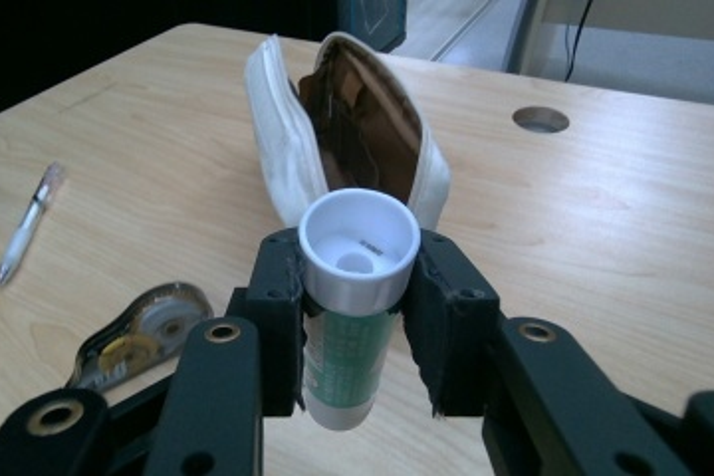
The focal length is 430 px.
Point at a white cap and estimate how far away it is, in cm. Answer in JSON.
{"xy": [357, 227], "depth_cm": 10.5}
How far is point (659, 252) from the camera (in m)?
0.280
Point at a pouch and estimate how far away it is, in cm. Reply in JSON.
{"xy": [344, 135], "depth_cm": 33.1}
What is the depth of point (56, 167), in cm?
39.5
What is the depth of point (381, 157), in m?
0.262
